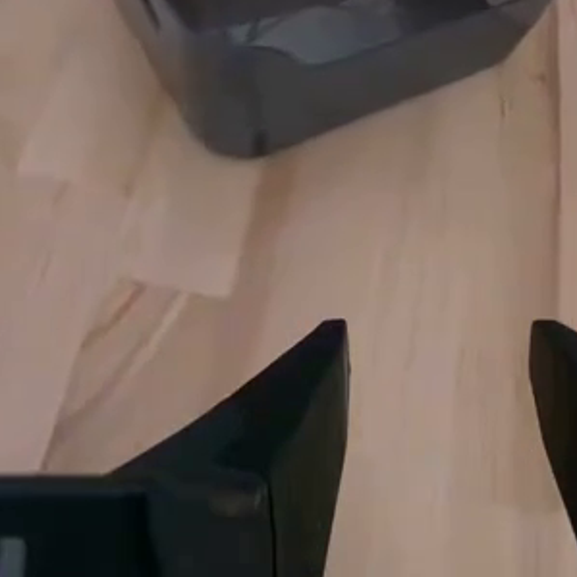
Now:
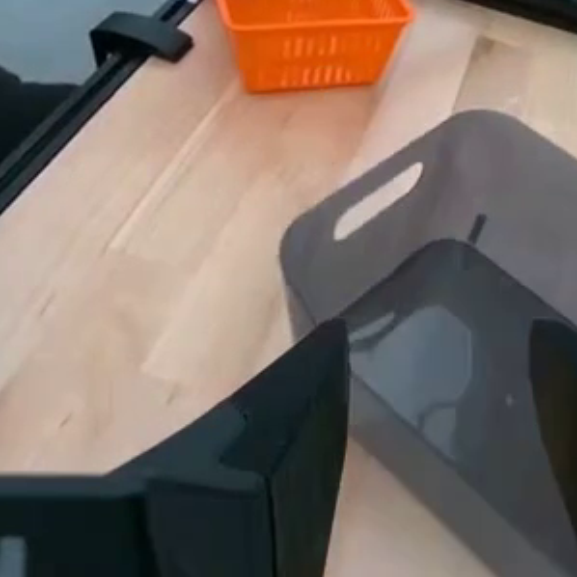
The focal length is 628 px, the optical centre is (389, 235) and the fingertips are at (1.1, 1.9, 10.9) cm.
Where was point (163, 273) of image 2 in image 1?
[25, 66]
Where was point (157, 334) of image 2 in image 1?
[29, 131]
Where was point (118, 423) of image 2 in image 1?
out of view
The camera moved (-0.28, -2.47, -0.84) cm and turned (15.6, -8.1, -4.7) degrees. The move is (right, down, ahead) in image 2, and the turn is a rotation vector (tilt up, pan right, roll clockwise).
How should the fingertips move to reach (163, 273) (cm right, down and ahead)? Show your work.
In image 1: (25, 66)
Lens distortion: small
Corrected for the turn = (25, 66) rotated by (-15.6, 8.1, 4.7) degrees = (153, 223)
Parallax in y = 223 - 273 = -50 px
Pixels from centre = 223 - 235 = -12 px
Depth = (focal length * move down - pixels from centre * move ahead) / parallax = (628 * (-2.47) - (-12) * (-0.84)) / (-50) = (-1551.16 - 10.08) / (-50) = -1561.24 / (-50) = 31.2 cm
Right of the camera = (x - centre x) * depth / focal length = (163 - 389) * 31.2 / 628 = -11.2 cm
Down from the camera = (y - centre y) * depth / focal length = (273 - 235) * 31.2 / 628 = 1.9 cm
From the fingertips = (right, down, depth) - fingertips = (-11.2, 1.9, 31.2) - (1.1, 1.9, 10.9) = (-12.3, 0.0, 20.3) cm
Would the fingertips close on that exact spot? no
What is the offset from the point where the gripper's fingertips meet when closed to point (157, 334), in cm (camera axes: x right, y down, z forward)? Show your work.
In image 1: (29, 131)
Lens distortion: small
Corrected for the turn = (29, 131) rotated by (-15.6, 8.1, 4.7) degrees = (145, 281)
Parallax in y = 281 - 334 = -53 px
Pixels from centre = 281 - 235 = 46 px
Depth = (focal length * move down - pixels from centre * move ahead) / parallax = (628 * (-2.47) - 46 * (-0.84)) / (-53) = (-1551.16 - (-38.64)) / (-53) = -1512.52 / (-53) = 28.5 cm
Right of the camera = (x - centre x) * depth / focal length = (157 - 389) * 28.5 / 628 = -10.5 cm
Down from the camera = (y - centre y) * depth / focal length = (334 - 235) * 28.5 / 628 = 4.5 cm
From the fingertips = (right, down, depth) - fingertips = (-10.5, 4.5, 28.5) - (1.1, 1.9, 10.9) = (-11.6, 2.6, 17.6) cm
Would the fingertips close on that exact spot? no
